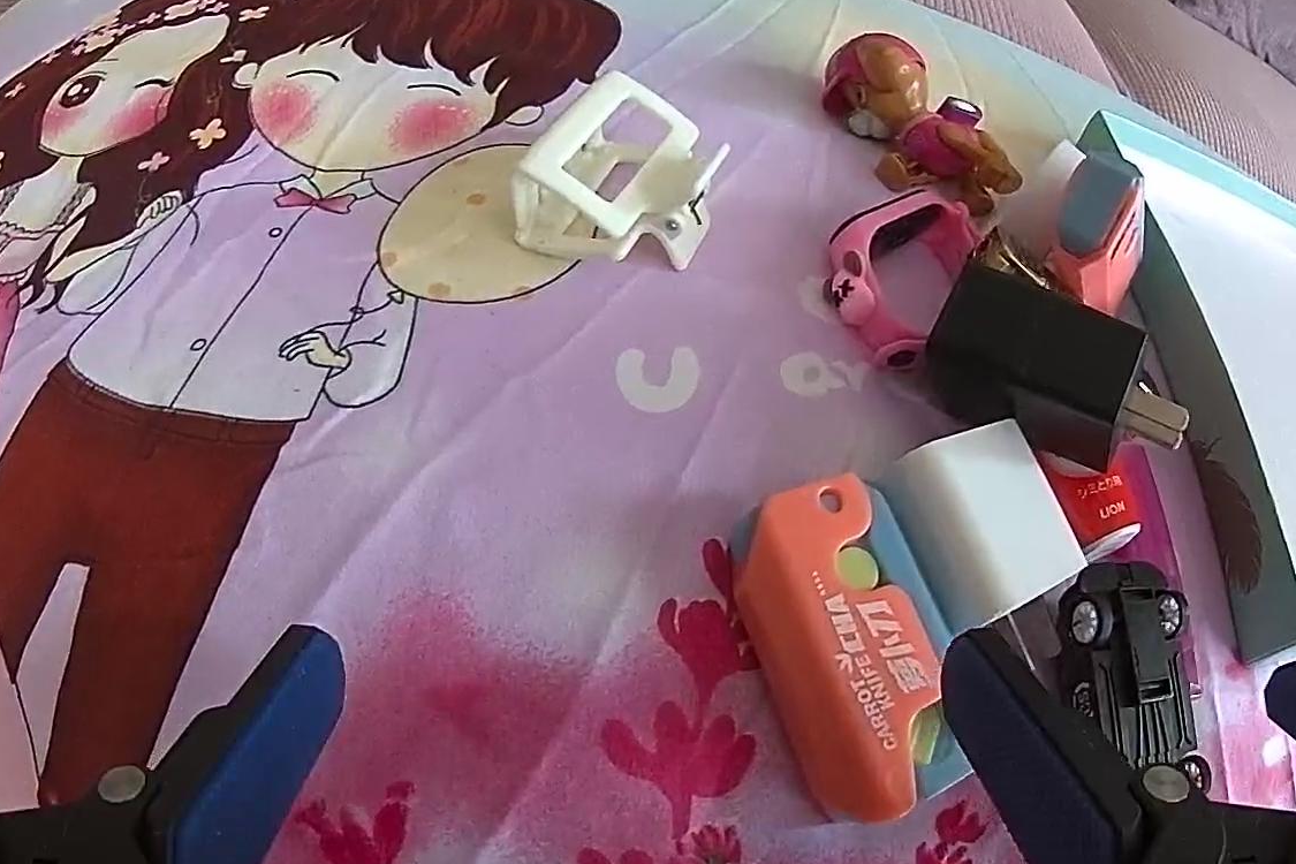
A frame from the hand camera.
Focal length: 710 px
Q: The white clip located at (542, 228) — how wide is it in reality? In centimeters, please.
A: 4.6 centimeters
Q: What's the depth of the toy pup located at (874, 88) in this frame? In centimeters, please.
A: 21.4 centimeters
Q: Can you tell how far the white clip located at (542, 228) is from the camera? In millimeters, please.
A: 190 millimeters
